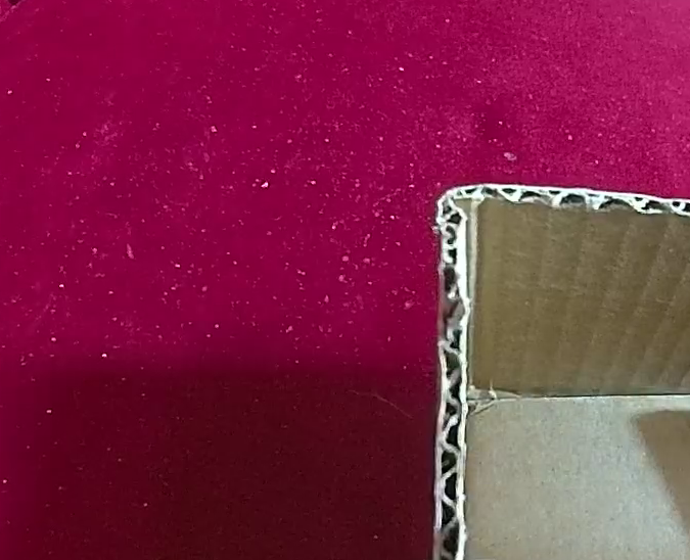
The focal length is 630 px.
The real-world distance between the spot at pixel (538, 286) and the spot at pixel (119, 217) is approximately 0.143 metres.
The camera depth at the spot at pixel (568, 409) is 0.135 metres.
The distance from the camera to the spot at pixel (83, 229) exceeds that to the spot at pixel (628, 274) by 0.100 metres.
Seen from the camera, the spot at pixel (538, 286) lies at a depth of 0.106 metres.
From the lens, the spot at pixel (119, 217) is about 0.197 metres away.
